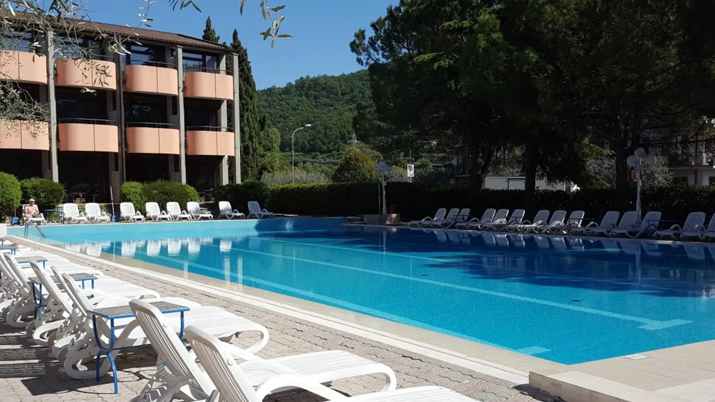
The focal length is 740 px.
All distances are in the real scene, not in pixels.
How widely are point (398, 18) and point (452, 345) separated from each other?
24.1 meters

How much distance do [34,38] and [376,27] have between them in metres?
25.0

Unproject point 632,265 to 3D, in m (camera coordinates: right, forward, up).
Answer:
(5.74, 15.52, -1.34)

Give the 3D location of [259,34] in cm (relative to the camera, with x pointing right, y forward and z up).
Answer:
(-58, 440, 99)

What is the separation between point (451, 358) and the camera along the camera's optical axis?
5995mm

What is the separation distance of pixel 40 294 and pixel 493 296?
7082mm

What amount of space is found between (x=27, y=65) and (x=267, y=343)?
2765 centimetres

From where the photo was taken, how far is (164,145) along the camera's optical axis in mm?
33931

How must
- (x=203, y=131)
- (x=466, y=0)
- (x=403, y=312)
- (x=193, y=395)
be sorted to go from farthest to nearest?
1. (x=203, y=131)
2. (x=466, y=0)
3. (x=403, y=312)
4. (x=193, y=395)

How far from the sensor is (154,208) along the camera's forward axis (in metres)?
29.5

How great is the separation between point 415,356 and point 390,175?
4563 centimetres

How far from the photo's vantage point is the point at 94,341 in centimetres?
546

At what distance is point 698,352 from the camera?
575cm

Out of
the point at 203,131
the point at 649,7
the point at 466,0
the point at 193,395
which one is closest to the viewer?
the point at 193,395

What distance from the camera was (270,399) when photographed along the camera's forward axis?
197 inches

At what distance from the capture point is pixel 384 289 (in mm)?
13040

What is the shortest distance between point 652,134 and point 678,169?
26.4m

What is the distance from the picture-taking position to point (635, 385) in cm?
488

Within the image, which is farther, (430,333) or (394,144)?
(394,144)

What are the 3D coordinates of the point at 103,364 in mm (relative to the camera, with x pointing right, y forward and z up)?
(-1952, 5575, -1257)

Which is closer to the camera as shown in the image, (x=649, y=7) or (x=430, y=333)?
(x=430, y=333)

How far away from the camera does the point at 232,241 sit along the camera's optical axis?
976 inches

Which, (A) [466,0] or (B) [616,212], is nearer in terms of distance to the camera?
(B) [616,212]
